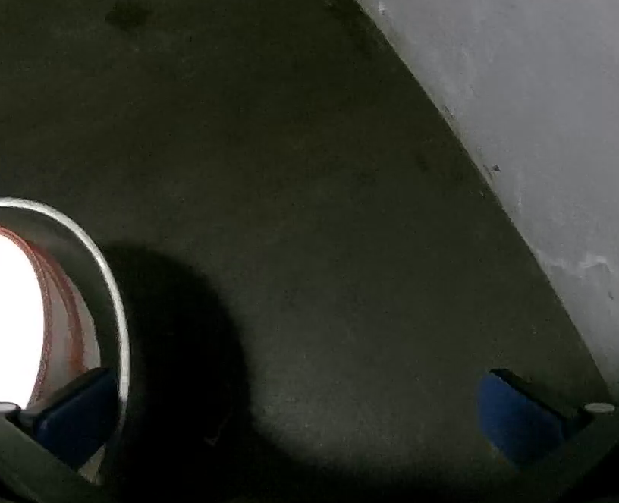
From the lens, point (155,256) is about 22 cm away.
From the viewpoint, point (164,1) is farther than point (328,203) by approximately 8 cm.
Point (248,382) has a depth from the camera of 19 cm.
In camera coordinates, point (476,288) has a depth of 20 cm.
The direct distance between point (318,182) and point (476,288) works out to 8 cm.
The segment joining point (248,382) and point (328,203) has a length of 8 cm.
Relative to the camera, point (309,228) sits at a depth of 22 cm.
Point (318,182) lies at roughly 23 cm from the camera.
